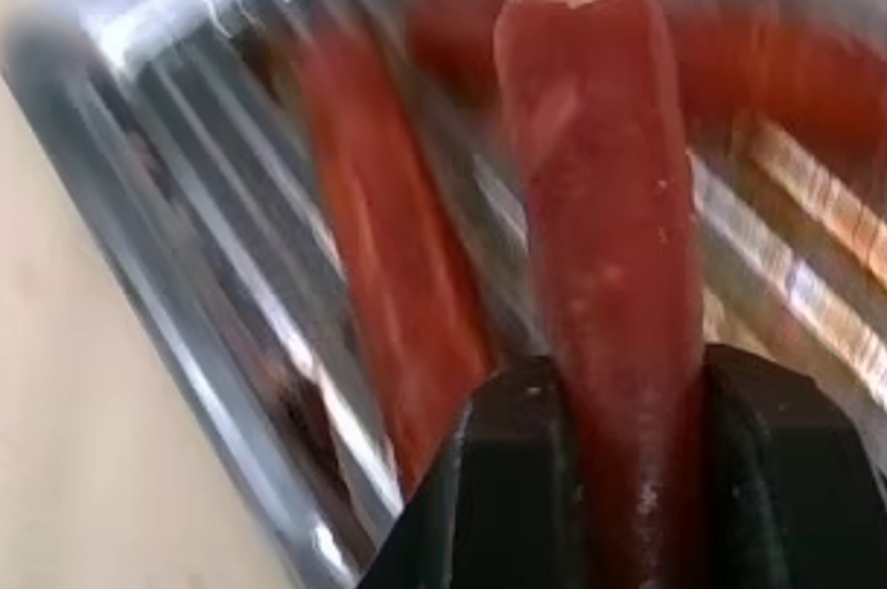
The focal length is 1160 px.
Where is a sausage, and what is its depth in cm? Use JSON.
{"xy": [427, 351], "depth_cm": 15.3}
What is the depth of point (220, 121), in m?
0.194
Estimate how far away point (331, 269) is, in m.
0.176
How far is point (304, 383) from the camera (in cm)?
16.8
